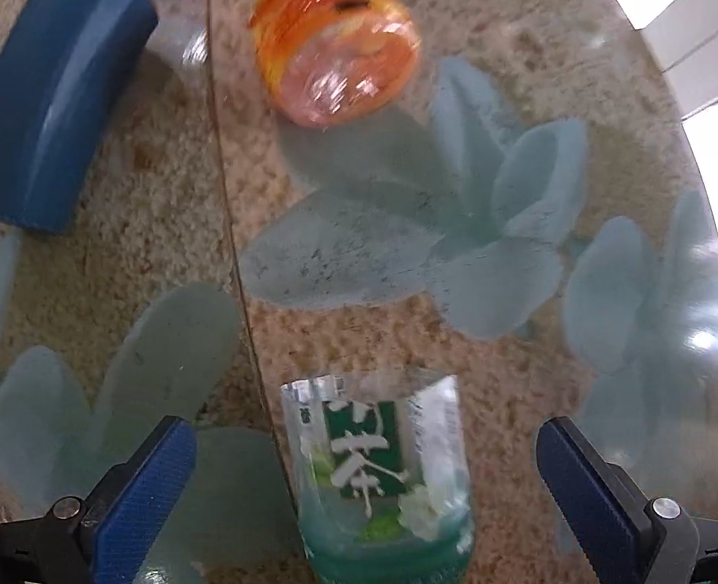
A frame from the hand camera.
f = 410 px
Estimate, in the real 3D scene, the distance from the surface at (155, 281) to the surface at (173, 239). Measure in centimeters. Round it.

~2cm

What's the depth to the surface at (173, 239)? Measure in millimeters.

Around 168mm.

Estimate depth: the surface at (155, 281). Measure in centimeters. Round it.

17cm or so.

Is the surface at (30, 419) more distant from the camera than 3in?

Yes.

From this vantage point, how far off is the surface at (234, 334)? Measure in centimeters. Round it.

Around 17cm.

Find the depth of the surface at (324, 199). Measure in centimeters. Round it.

I'd say 18cm.

